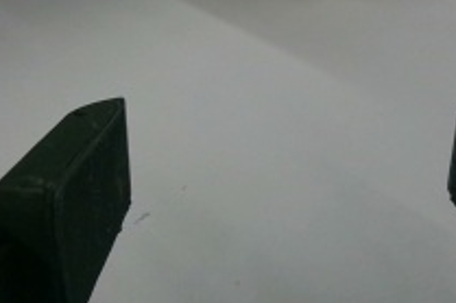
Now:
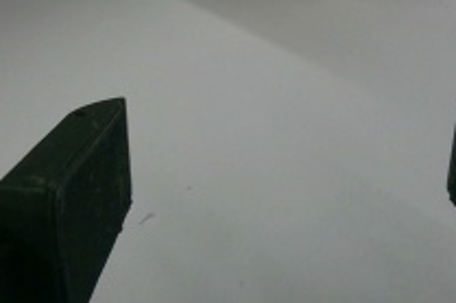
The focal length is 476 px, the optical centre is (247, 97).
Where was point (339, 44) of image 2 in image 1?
[334, 44]
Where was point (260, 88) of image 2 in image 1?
[256, 87]
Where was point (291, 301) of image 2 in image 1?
[287, 301]
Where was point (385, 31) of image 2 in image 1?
[380, 32]
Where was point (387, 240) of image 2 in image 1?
[382, 240]
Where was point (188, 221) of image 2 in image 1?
[184, 220]
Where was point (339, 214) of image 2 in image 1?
[335, 214]
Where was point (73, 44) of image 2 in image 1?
[67, 43]
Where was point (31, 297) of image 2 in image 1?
on the gripper
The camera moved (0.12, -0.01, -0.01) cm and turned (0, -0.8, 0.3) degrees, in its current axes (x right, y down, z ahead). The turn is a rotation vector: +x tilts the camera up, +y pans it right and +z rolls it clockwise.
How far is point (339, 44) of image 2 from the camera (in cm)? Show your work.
In image 1: (334, 44)
Lens distortion: small
With the camera's turn undone = (334, 44) rotated by (0, 0.8, -0.3) degrees = (341, 43)
Disparity in x = 341 - 339 = 2 px, too small to triangulate
Depth ≈ 24.0 cm
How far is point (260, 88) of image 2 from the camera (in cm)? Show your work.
In image 1: (256, 87)
Lens distortion: small
With the camera's turn undone = (256, 87) rotated by (0, 0.8, -0.3) degrees = (263, 87)
Disparity in x = 263 - 260 = 3 px, too small to triangulate
Depth ≈ 21.8 cm
